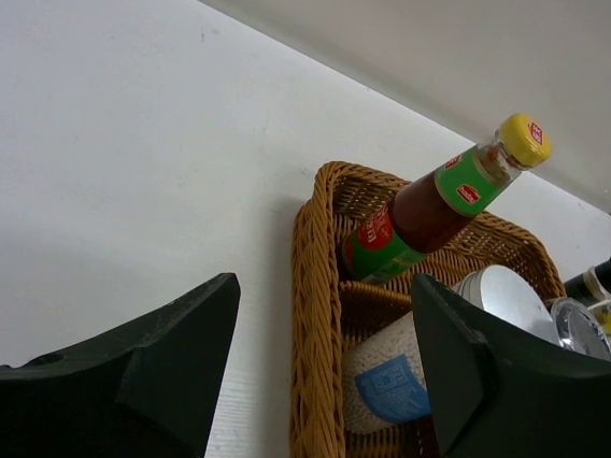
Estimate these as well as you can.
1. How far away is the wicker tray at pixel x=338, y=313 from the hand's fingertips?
5 in.
